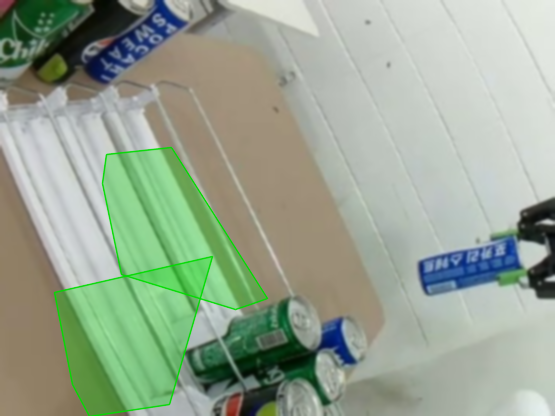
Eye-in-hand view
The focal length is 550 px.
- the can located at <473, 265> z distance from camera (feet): 2.1
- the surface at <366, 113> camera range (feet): 6.2
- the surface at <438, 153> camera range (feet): 5.8
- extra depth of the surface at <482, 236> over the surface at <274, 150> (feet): 2.7
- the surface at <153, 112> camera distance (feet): 2.2
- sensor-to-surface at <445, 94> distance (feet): 5.7
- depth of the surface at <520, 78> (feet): 5.3
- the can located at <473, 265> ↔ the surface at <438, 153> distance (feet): 3.9
